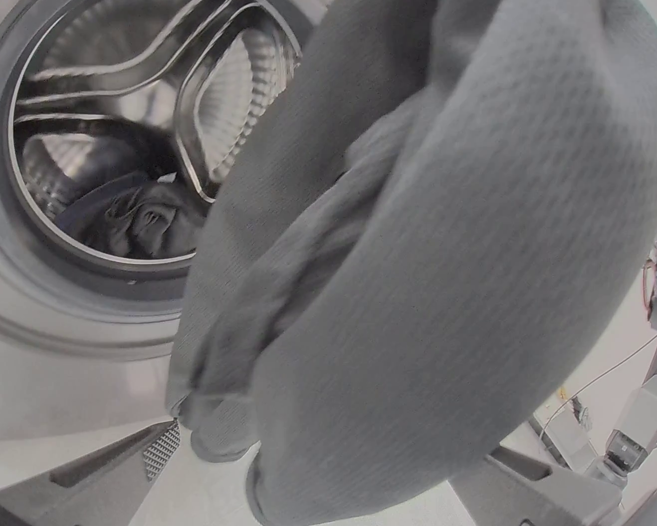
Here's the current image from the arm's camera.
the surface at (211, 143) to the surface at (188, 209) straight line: 8.2 inches.
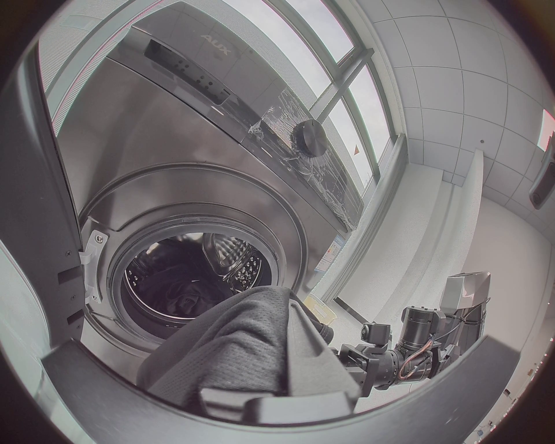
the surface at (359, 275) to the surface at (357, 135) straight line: 76.0 inches.
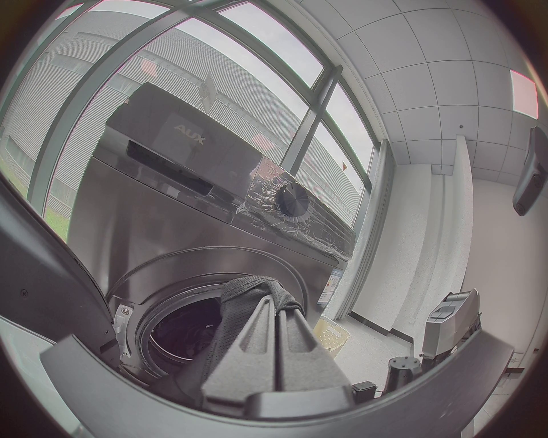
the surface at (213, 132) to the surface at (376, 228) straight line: 88.6 inches.
